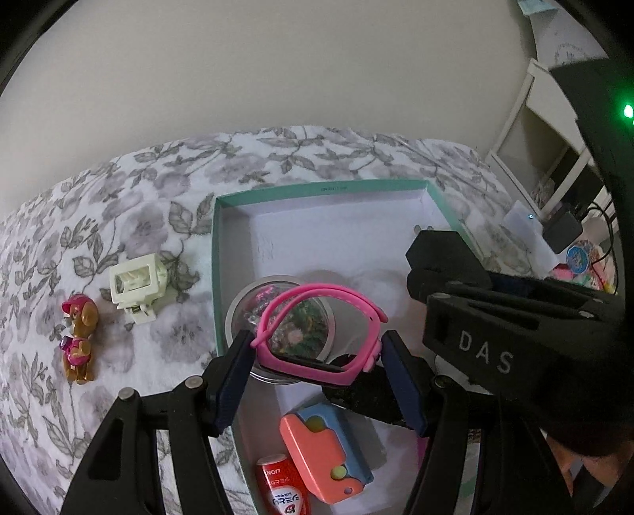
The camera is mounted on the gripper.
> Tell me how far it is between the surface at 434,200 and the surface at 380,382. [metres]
About 0.205 m
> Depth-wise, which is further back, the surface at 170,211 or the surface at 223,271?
The surface at 170,211
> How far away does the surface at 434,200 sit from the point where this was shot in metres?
About 0.242 m
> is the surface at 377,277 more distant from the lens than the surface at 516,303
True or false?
True
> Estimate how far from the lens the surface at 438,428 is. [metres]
About 0.052 m
